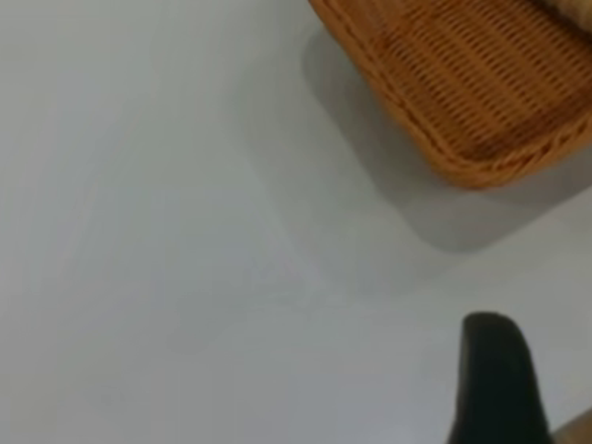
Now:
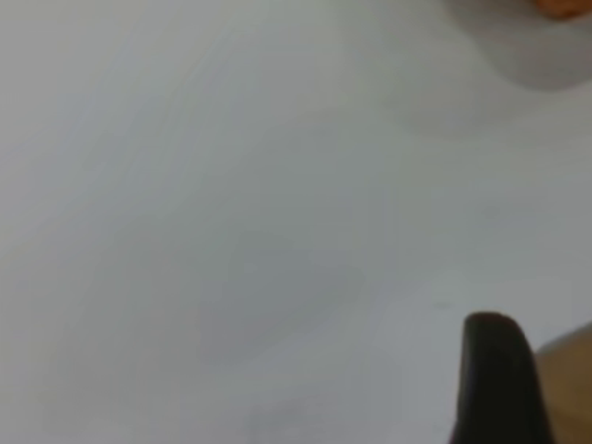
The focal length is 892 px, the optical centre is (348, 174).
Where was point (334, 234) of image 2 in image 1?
[293, 395]
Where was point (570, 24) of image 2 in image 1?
[478, 192]
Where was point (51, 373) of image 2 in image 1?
out of view
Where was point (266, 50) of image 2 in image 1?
[223, 230]
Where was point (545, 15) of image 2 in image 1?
[457, 185]
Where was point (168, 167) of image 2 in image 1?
[145, 344]
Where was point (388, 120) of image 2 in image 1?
[332, 288]
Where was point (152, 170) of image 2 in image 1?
[131, 348]
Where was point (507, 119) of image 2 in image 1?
[433, 280]
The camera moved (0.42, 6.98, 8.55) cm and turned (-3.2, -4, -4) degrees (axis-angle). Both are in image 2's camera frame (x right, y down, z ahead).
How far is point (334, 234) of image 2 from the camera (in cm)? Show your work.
Match in image 1: (293, 395)
Lens distortion: small
With the camera's turn undone = (293, 395) rotated by (3.2, 4, 4) degrees = (342, 340)
Shift in y = 340 - 234 = 106 px
Pixels from centre = 340 - 174 = 166 px
Depth = (focal length * move down - pixels from centre * move ahead) / shift = (892 * 6.98 - 166 * 8.55) / 106 = (6226.16 - 1419.3) / 106 = 4806.86 / 106 = 45.3 cm
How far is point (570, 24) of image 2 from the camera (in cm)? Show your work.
Match in image 1: (478, 192)
Lens distortion: small
With the camera's turn undone = (478, 192) rotated by (3.2, 4, 4) degrees = (542, 153)
Shift in y = 153 - 24 = 129 px
Pixels from centre = 153 - 174 = -21 px
Depth = (focal length * move down - pixels from centre * move ahead) / shift = (892 * 6.98 - (-21) * 8.55) / 129 = (6226.16 - (-179.55)) / 129 = 6405.71 / 129 = 49.7 cm
